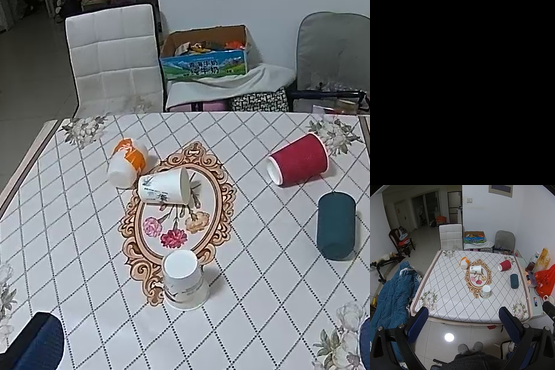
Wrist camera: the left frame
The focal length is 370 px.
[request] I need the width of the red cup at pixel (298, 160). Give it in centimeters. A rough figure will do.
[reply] Close to 9 cm.
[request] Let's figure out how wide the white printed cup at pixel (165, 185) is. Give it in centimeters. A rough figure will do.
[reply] 7 cm or so.
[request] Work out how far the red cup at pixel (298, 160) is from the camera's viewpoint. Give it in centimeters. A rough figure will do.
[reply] It's 68 cm away.
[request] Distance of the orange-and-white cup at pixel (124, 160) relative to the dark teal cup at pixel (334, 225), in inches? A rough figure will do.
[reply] Straight line: 17 in.
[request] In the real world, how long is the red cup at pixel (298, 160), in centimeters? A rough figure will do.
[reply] Estimated 13 cm.
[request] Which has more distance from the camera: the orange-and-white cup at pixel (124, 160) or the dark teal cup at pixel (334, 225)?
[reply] It would be the orange-and-white cup.
